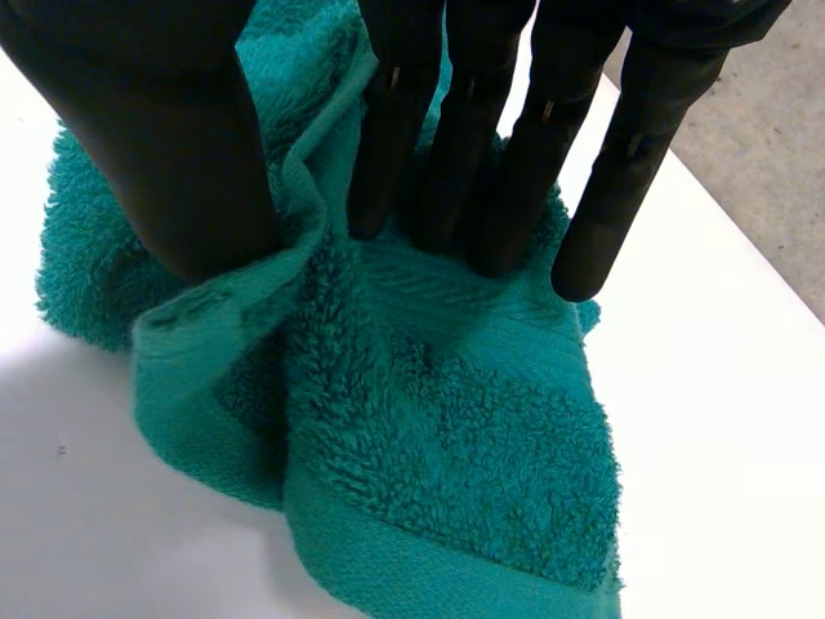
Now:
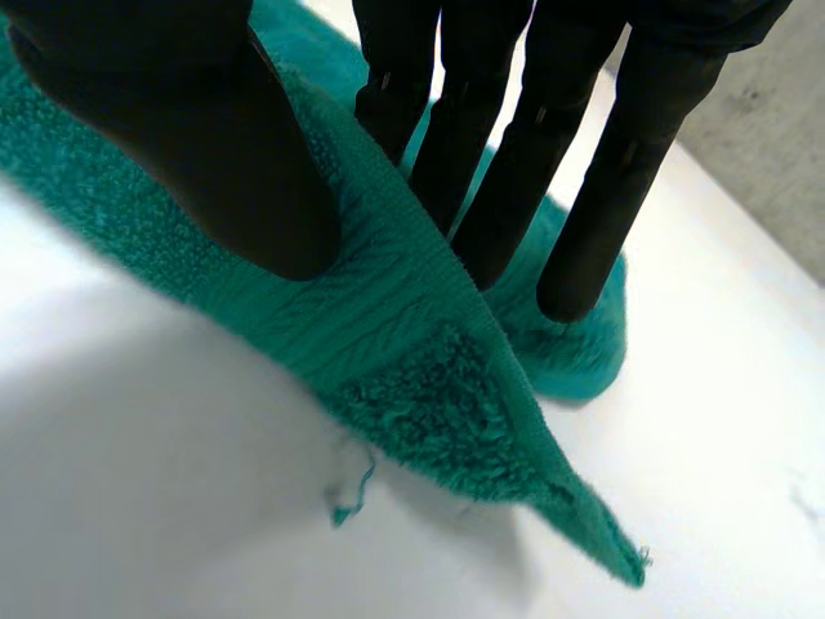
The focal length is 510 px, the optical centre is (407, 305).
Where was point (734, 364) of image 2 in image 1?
[677, 330]
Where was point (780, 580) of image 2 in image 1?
[696, 507]
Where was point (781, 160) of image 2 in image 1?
[742, 140]
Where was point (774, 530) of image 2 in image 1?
[696, 469]
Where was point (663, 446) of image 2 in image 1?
[607, 399]
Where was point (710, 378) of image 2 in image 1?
[655, 342]
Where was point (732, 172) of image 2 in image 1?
[697, 150]
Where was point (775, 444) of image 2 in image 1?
[706, 399]
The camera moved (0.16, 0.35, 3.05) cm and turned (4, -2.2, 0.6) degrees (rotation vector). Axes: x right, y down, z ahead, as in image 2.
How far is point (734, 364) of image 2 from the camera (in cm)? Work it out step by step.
Same point in image 1: (677, 330)
Lens distortion: small
Corrected for the turn = (677, 330) rotated by (-4, 2.2, -0.6) degrees = (705, 364)
Shift in x = 705 - 734 = -29 px
Pixels from centre = 705 - 407 = 298 px
Depth = (focal length * move right - pixels from centre * move ahead) / shift = (510 * 0.16 - 298 * 3.05) / (-29) = (81.6 - 908.9) / (-29) = -827.3 / (-29) = 28.5 cm
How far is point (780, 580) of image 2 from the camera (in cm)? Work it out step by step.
Same point in image 1: (696, 507)
Lens distortion: small
Corrected for the turn = (696, 507) rotated by (-4, 2.2, -0.6) degrees = (735, 551)
Shift in x = 735 - 780 = -45 px
Pixels from centre = 735 - 407 = 328 px
Depth = (focal length * move right - pixels from centre * move ahead) / shift = (510 * 0.16 - 328 * 3.05) / (-45) = (81.6 - 1000.4) / (-45) = -918.8 / (-45) = 20.4 cm
